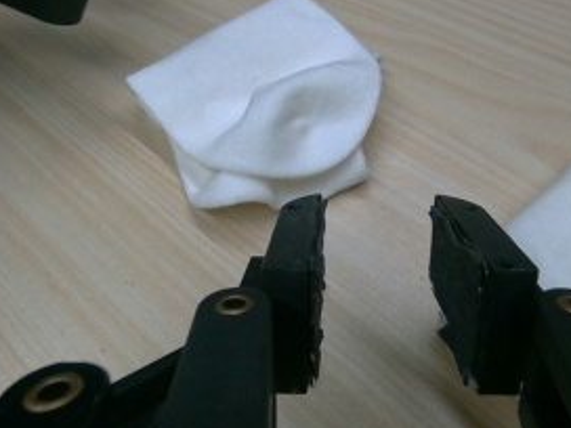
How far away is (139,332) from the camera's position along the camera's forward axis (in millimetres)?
143

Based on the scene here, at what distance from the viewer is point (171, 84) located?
0.18 meters

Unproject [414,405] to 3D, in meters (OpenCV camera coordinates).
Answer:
(0.035, 0.052, 0.121)

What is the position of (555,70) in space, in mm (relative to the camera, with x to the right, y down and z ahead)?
(113, -60, 177)

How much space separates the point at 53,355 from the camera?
0.471 ft

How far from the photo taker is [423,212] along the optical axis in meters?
0.15

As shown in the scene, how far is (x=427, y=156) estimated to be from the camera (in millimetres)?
163

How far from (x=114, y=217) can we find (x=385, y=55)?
127mm

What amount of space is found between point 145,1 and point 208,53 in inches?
2.79

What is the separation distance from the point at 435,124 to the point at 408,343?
85 mm

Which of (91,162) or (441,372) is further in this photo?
(91,162)

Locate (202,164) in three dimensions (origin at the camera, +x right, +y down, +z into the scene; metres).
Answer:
(-0.028, -0.017, 0.159)

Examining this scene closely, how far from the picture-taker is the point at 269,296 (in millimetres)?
74

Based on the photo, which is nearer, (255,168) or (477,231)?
(477,231)

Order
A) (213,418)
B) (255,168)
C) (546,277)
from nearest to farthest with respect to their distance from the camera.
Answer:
(213,418) → (546,277) → (255,168)

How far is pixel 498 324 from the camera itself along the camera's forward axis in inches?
2.75

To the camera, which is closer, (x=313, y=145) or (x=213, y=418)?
(x=213, y=418)

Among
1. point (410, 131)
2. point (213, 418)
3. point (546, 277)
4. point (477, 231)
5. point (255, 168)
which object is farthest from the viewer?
point (410, 131)

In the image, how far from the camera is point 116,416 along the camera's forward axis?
0.211ft

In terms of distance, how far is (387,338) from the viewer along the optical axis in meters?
0.13

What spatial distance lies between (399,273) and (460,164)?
49mm

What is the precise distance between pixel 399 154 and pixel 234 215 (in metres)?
0.06

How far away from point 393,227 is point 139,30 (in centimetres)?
15.6
